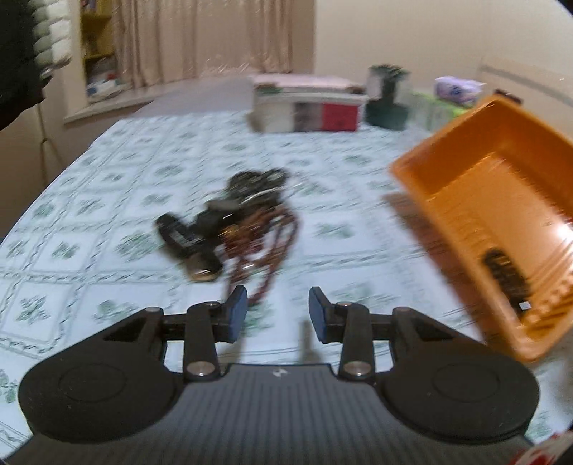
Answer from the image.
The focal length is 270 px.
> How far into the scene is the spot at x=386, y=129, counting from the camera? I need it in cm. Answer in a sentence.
The spot at x=386, y=129 is at a depth of 56.6 centimeters.
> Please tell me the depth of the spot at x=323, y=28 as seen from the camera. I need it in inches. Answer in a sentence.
The spot at x=323, y=28 is at a depth of 42.2 inches.
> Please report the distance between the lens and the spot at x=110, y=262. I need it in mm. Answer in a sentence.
Along the camera's viewing axis, the spot at x=110, y=262 is 216 millimeters out.
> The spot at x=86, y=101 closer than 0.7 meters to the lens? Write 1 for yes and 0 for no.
0
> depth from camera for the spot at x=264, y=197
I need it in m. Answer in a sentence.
From the viewpoint of this photo, the spot at x=264, y=197 is 0.293 meters away.
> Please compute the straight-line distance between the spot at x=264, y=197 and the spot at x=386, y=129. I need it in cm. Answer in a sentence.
Going straight from the spot at x=264, y=197 to the spot at x=386, y=129 covers 43.1 centimeters.
